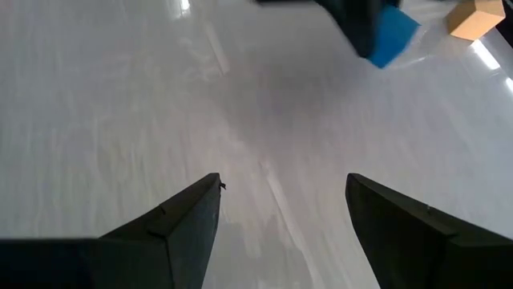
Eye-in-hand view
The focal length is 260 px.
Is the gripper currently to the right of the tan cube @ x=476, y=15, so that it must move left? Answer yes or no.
no
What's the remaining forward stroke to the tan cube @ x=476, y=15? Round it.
Roughly 0.18 m ahead of the tips.
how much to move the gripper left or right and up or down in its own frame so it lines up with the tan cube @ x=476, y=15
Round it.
It's 0.20 m to the right and 0.08 m up.
